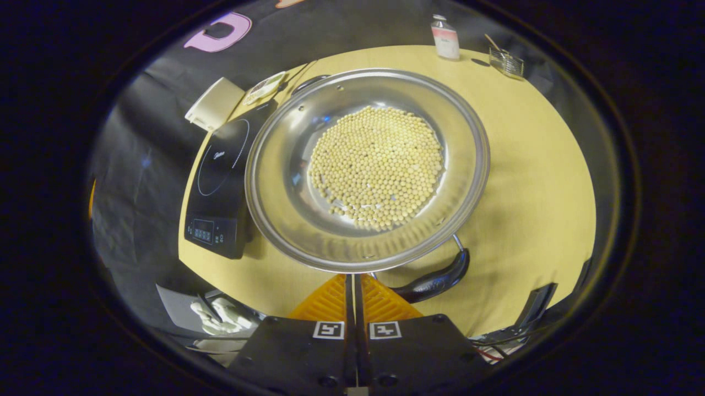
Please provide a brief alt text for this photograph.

A fisheye view of a gripper near a metal pan of small, round, pale yellow items on a table.

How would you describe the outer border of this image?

The view is roughly oval and is surrounded by a dark, nearly black border.

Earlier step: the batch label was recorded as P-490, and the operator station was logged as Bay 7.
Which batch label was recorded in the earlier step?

The recorded batch label was P-490.

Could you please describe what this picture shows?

The picture shows a metal pan with a black handle holding many small, round, pale items on a light wooden table, with a black cooktop to the left and a gripper in the foreground.

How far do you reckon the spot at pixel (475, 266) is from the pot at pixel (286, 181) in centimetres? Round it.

About 28 cm.

